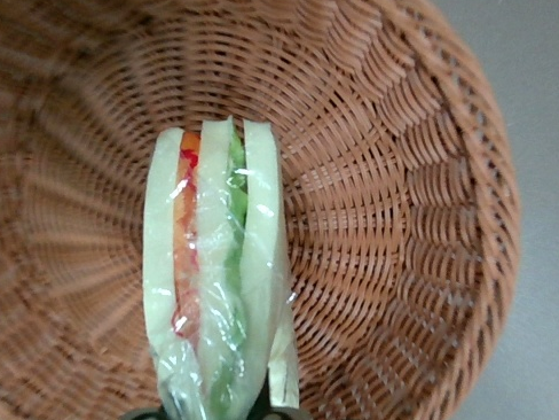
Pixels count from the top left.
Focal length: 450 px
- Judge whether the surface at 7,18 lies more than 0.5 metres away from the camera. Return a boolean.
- false
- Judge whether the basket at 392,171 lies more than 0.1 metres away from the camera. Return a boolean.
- true
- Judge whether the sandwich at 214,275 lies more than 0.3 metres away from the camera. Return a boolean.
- false
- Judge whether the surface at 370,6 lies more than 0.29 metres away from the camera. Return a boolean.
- false
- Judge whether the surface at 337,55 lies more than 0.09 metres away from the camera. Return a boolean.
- true
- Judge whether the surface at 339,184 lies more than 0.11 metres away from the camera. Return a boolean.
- true
